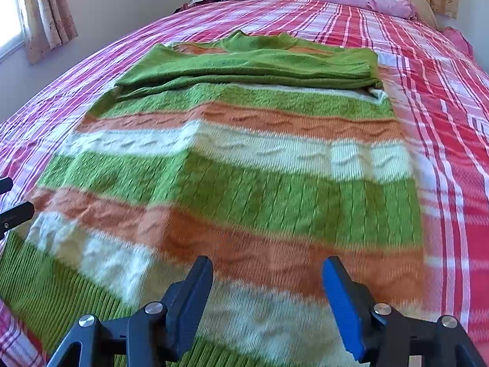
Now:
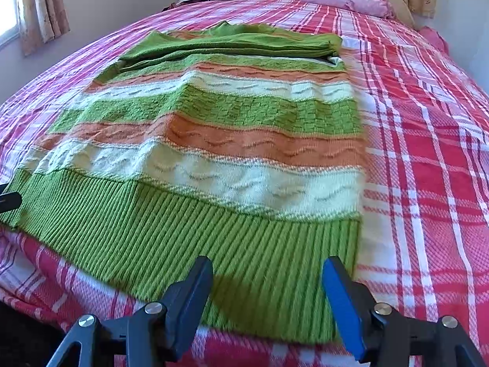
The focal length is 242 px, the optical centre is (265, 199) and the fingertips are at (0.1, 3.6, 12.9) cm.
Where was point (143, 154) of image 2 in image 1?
[138, 274]
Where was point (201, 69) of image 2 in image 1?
[208, 116]
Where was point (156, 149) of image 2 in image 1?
[153, 270]
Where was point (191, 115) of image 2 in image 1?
[194, 211]
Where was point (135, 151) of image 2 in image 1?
[128, 255]
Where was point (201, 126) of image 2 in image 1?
[209, 229]
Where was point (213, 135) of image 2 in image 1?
[227, 245]
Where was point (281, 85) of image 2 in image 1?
[317, 148]
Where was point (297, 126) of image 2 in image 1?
[341, 231]
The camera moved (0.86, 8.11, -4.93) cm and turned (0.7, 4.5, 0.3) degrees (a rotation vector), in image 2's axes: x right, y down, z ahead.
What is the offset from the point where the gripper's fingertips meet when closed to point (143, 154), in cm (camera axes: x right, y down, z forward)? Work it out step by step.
Match in image 1: (138, 274)
Lens distortion: too large to triangulate
Estimated depth ≈ 16.7 cm
Right of the camera ≈ -9.4 cm
Down from the camera ≈ -3.4 cm
From the fingertips = (right, down, depth) - fingertips = (-9.4, -3.4, 16.7) - (0.1, 3.6, 12.9) = (-9.5, -7.0, 3.8) cm
Would the fingertips close on that exact spot? no
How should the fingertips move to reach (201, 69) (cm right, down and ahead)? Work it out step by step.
Match in image 1: (208, 116)
Lens distortion: too large to triangulate
Estimated depth ≈ 24.2 cm
Right of the camera ≈ -7.4 cm
Down from the camera ≈ -14.9 cm
From the fingertips = (right, down, depth) - fingertips = (-7.4, -14.9, 24.2) - (0.1, 3.6, 12.9) = (-7.5, -18.5, 11.3) cm
Would the fingertips close on that exact spot? no
